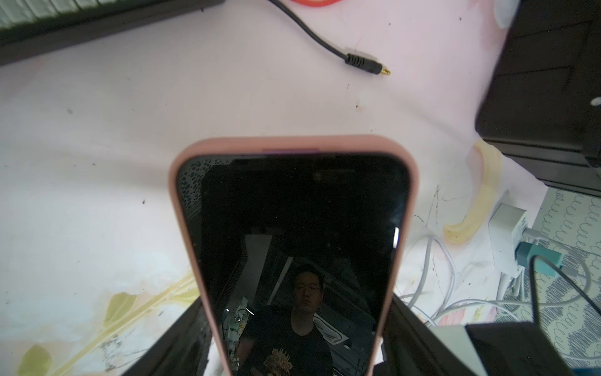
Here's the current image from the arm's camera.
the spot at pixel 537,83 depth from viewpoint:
22 cm
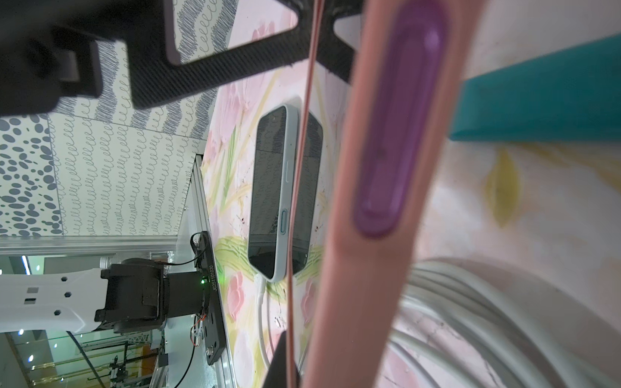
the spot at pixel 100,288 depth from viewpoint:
30 cm
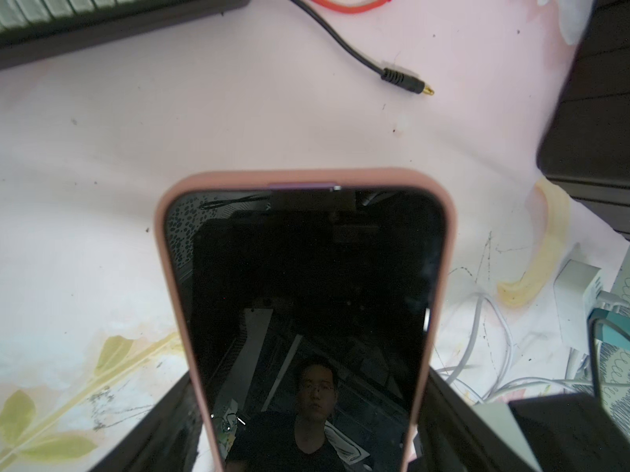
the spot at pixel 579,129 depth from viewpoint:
25 cm
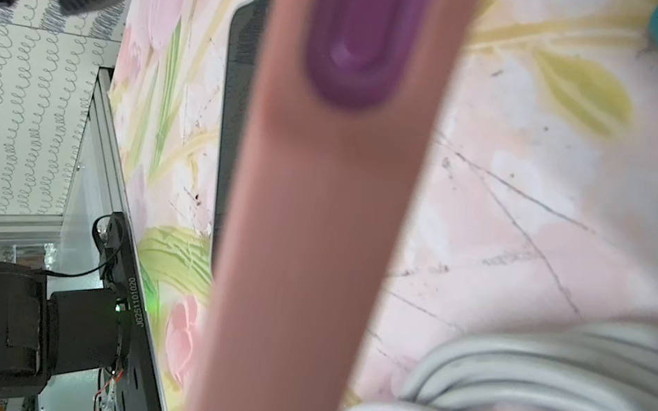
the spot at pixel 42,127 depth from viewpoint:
57 cm
